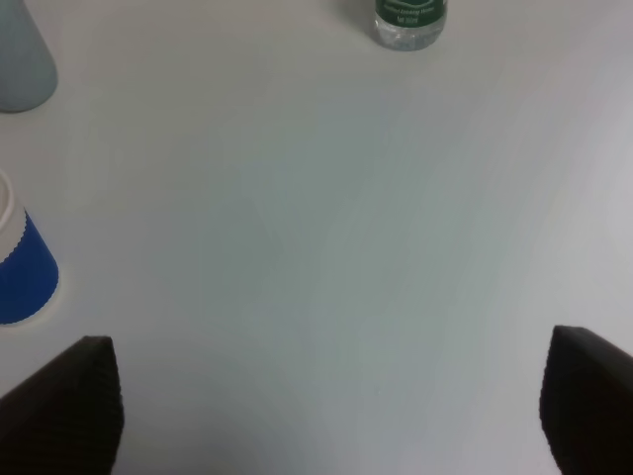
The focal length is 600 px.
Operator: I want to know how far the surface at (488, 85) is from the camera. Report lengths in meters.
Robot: 0.489 meters.
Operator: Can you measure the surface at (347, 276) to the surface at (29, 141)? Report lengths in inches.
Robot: 10.5 inches.
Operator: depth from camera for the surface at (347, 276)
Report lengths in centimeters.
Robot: 37.9 centimeters.
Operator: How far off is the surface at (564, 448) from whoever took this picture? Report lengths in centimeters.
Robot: 11.5 centimeters.
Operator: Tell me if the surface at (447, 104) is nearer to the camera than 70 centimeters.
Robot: Yes.
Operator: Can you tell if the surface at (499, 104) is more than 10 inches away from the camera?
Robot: Yes.
